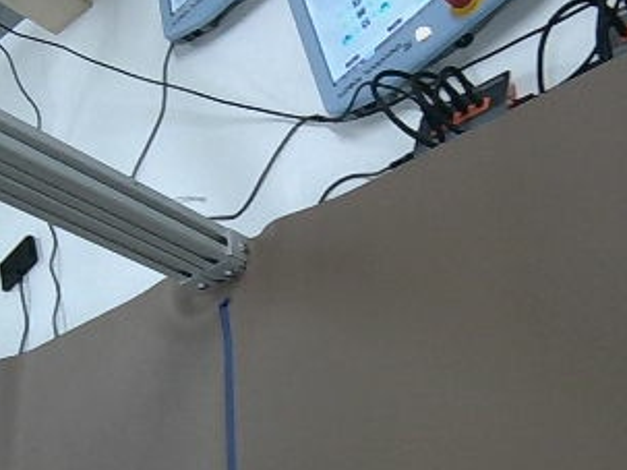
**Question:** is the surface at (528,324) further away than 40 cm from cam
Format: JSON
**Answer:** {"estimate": true}

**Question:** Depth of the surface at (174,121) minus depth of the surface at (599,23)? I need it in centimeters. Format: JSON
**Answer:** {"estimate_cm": 44.9}

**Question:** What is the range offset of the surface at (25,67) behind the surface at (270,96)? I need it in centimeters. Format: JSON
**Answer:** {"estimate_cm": 43.0}

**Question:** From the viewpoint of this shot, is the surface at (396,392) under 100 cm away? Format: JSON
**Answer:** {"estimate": true}

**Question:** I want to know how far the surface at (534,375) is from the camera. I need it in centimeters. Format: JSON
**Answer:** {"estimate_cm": 60.6}

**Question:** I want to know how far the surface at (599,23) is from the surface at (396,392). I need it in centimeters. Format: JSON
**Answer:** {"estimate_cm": 31.4}

